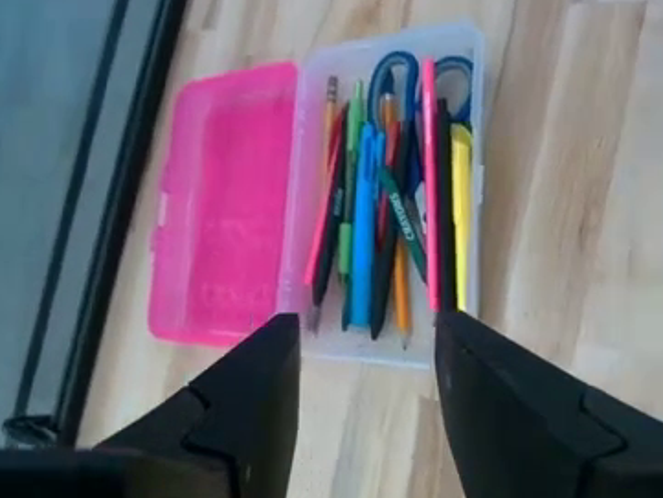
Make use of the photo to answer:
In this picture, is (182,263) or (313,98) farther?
(182,263)

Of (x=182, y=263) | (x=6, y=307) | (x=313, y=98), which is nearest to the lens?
(x=313, y=98)

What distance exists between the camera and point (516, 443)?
7.4 centimetres

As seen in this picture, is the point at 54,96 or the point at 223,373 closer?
the point at 223,373

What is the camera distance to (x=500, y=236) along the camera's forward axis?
37.0cm

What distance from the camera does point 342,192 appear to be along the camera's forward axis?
1.340 feet

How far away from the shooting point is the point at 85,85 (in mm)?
2128

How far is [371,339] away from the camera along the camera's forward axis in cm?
39.9

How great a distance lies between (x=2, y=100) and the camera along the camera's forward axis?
95.66 inches

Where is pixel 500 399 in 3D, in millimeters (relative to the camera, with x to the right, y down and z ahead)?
(22, 19, 77)

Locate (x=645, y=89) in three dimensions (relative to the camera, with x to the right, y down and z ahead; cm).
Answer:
(17.8, -9.1, 33.9)

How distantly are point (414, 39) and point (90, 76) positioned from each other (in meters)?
2.010

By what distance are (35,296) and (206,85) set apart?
6.220ft

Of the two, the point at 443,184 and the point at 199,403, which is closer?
the point at 199,403

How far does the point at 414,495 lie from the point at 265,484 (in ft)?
1.083

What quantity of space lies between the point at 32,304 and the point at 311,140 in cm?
200.6

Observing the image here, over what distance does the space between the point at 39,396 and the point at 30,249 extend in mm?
537

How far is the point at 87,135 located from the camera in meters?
2.077

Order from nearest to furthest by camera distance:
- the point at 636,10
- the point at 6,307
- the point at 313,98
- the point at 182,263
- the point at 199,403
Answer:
the point at 199,403 < the point at 636,10 < the point at 313,98 < the point at 182,263 < the point at 6,307

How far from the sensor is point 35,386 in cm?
203.2

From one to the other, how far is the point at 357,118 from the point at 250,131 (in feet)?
0.394

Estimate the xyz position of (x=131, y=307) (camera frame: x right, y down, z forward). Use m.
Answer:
(-0.183, 0.053, 0.539)

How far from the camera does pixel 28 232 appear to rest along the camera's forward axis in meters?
2.186
